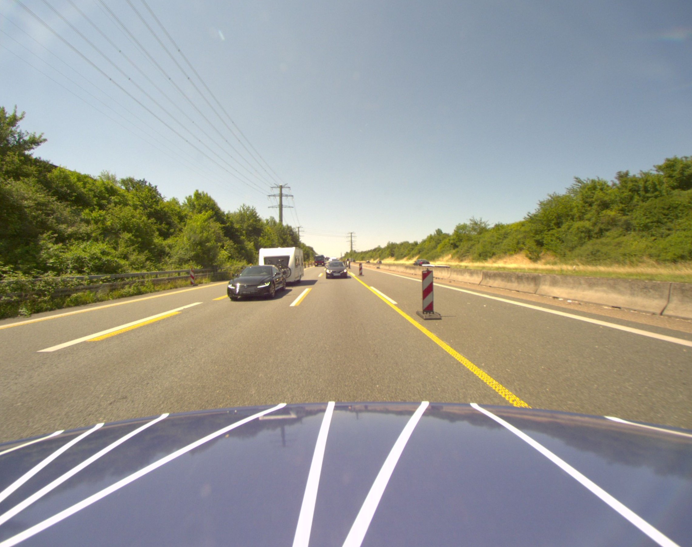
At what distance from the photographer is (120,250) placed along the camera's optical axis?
16.2 meters

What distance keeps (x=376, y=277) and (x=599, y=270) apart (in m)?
22.0

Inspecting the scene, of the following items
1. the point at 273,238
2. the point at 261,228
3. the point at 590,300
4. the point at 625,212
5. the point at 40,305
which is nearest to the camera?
the point at 590,300

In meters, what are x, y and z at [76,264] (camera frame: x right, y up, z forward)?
(-13.13, 0.42, 12.72)

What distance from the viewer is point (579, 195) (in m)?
38.3

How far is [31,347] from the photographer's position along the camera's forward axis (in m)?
5.68

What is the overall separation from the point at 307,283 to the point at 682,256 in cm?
3111

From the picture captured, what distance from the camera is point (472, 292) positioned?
12.7 metres

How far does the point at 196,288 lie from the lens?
18531 mm

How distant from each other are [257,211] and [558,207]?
5692cm

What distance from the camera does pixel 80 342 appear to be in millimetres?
5939

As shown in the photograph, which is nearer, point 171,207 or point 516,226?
point 171,207

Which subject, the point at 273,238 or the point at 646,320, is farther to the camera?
the point at 273,238

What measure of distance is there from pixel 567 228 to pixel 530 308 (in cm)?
3919

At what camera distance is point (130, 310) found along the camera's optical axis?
1022 centimetres

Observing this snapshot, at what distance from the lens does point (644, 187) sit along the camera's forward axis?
3173cm

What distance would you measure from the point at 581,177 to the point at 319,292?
5261 centimetres

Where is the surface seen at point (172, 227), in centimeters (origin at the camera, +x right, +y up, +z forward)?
(-1841, 488, 2800)

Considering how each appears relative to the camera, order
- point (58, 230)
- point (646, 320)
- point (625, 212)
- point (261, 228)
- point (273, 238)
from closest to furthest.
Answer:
point (646, 320)
point (58, 230)
point (625, 212)
point (273, 238)
point (261, 228)

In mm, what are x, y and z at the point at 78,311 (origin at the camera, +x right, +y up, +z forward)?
(-10345, -1458, 10165)

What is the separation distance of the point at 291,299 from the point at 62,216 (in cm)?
1473

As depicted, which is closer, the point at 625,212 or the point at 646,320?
the point at 646,320

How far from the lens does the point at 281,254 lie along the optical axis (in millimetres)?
17295
